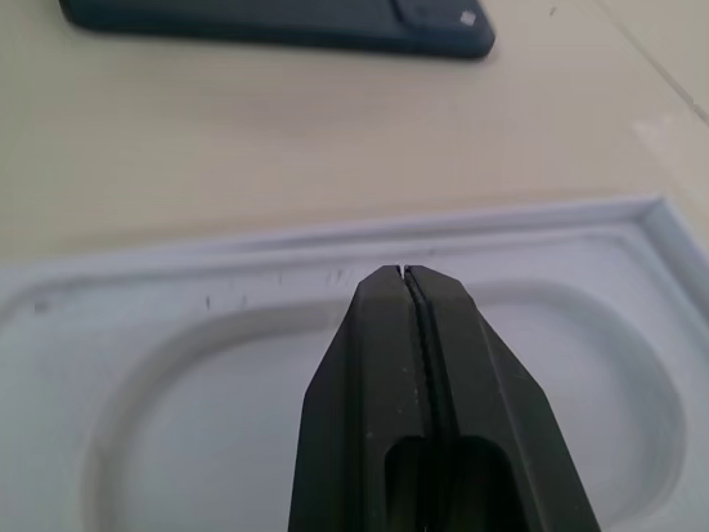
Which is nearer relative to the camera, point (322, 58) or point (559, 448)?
point (559, 448)

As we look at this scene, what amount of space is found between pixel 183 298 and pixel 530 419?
0.080 metres

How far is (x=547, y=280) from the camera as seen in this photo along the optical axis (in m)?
0.140

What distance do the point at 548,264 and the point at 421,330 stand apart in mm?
82

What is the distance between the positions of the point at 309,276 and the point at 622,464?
85 millimetres

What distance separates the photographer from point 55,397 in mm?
101

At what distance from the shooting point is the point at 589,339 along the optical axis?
136 millimetres

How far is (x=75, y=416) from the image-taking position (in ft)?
0.326

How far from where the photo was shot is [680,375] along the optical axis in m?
0.134

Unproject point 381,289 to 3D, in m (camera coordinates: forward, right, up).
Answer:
(0.083, 0.004, -0.004)

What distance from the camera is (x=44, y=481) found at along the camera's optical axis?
0.092 metres

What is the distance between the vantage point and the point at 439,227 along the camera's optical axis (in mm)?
140

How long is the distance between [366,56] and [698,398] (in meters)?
0.163

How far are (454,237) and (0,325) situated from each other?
0.358ft

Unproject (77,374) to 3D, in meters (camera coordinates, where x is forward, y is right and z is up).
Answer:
(0.104, -0.056, -0.022)

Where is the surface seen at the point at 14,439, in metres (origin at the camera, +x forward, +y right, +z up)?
(0.095, -0.063, -0.032)

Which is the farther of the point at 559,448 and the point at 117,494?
the point at 117,494

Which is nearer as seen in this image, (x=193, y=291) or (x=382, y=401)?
(x=382, y=401)

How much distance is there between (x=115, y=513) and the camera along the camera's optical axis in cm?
9.4

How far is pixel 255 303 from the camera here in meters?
0.115

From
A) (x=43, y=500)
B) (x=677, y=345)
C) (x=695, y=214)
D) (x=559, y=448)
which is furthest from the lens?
(x=695, y=214)

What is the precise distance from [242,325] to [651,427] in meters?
0.101

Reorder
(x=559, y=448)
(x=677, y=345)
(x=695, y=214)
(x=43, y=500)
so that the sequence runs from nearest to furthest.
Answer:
(x=559, y=448) < (x=43, y=500) < (x=677, y=345) < (x=695, y=214)
